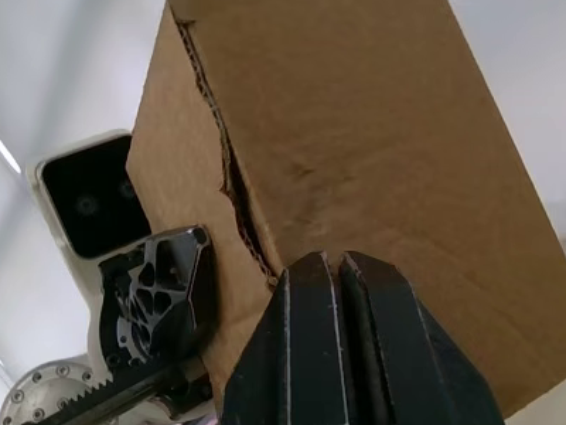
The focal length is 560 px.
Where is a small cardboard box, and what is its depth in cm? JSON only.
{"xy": [319, 114], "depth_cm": 11.5}
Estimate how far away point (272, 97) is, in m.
0.11
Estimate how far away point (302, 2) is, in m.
0.12
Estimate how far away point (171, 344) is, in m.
0.15
